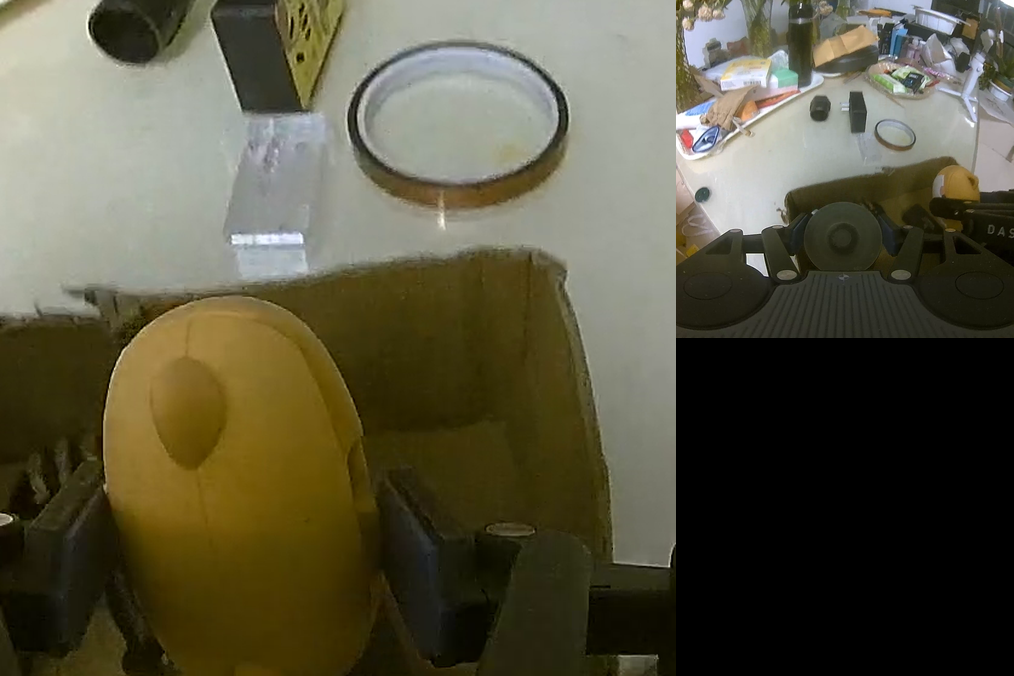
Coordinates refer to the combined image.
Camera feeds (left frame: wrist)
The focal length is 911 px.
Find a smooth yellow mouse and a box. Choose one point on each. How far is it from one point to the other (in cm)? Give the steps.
Smooth yellow mouse: at (245, 520), depth ≈ 11.3 cm
Box: at (565, 398), depth ≈ 18.4 cm
Gap across the image ≈ 6.8 cm
Depth gap = 18.4 - 11.3 = 7.1 cm
Distance = √(gap across the image² + depth gap²) = √(6.8² + 7.1²) = 9.8 cm
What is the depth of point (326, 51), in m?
0.395
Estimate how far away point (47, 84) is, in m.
0.435
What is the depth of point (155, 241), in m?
0.347
